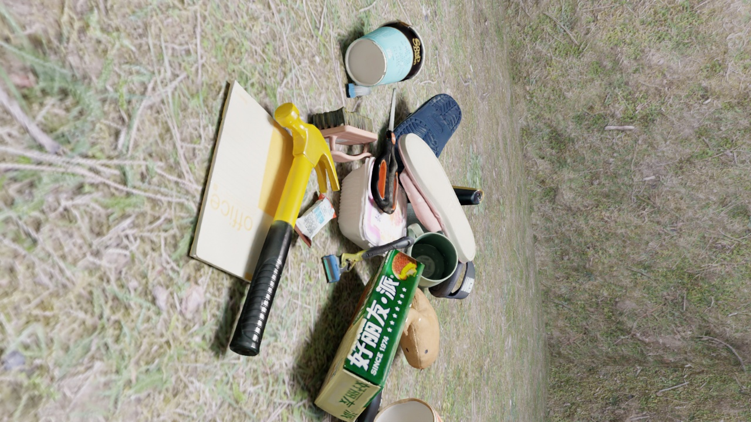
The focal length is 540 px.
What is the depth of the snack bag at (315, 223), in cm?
73.4
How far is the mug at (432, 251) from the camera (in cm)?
94.1
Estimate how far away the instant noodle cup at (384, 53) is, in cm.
91.0
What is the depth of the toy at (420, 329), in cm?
92.9
